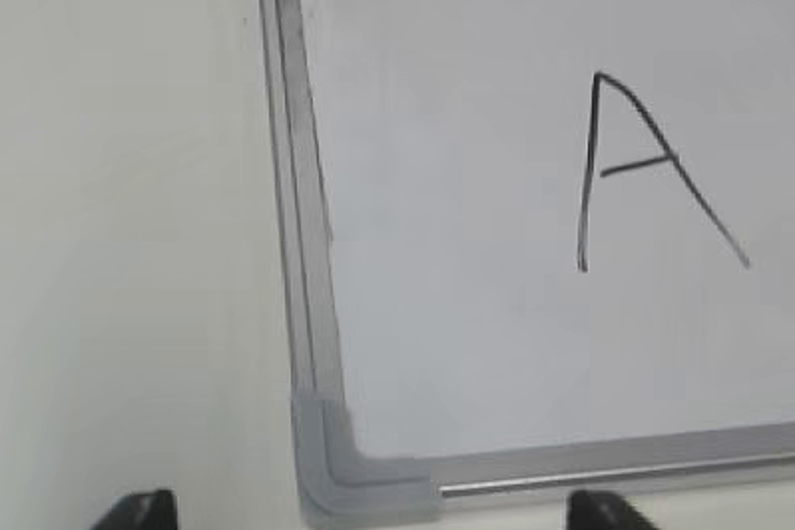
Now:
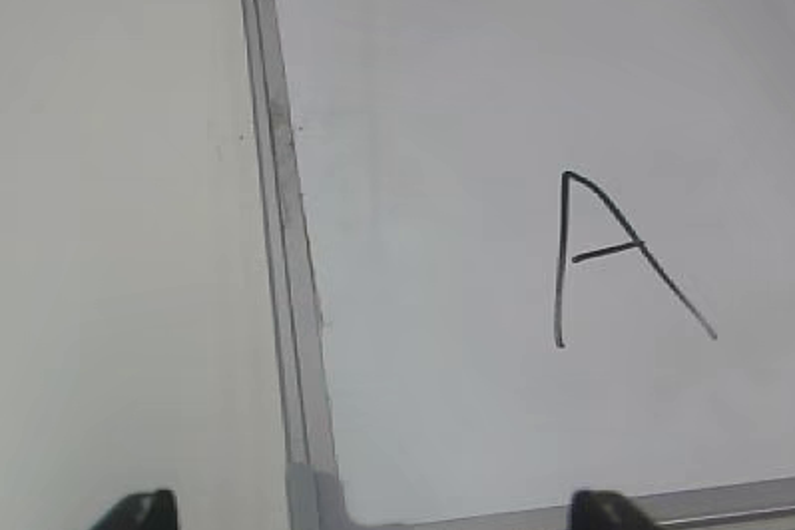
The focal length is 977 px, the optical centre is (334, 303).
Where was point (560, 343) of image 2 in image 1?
[583, 266]
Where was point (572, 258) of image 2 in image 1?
[600, 171]
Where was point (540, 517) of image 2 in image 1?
[554, 454]
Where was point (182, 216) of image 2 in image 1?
[181, 111]
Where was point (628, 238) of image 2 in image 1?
[661, 150]
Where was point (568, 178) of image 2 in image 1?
[599, 80]
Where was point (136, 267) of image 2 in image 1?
[132, 169]
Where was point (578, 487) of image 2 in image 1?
[596, 423]
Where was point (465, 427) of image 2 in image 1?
[479, 356]
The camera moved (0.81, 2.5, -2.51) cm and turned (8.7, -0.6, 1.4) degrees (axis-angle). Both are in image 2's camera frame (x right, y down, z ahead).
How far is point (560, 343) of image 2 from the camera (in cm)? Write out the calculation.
Match in image 1: (583, 266)
Lens distortion: small
Corrected for the turn = (583, 266) rotated by (-8.7, 0.6, -1.4) degrees = (596, 409)
Parallax in y = 409 - 343 = 66 px
Pixels from centre = 409 - 303 = 106 px
Depth = (focal length * move down - pixels from centre * move ahead) / parallax = (977 * 2.5 - 106 * (-2.51)) / 66 = (2442.5 - (-266.06)) / 66 = 2708.56 / 66 = 41.0 cm
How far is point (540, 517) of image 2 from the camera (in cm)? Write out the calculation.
Match in image 1: (554, 454)
Lens distortion: small
Corrected for the turn = (554, 454) rotated by (-8.7, 0.6, -1.4) degrees = (578, 605)
Parallax in y = 605 - 517 = 88 px
Pixels from centre = 605 - 303 = 302 px
Depth = (focal length * move down - pixels from centre * move ahead) / parallax = (977 * 2.5 - 302 * (-2.51)) / 88 = (2442.5 - (-758.02)) / 88 = 3200.52 / 88 = 36.4 cm
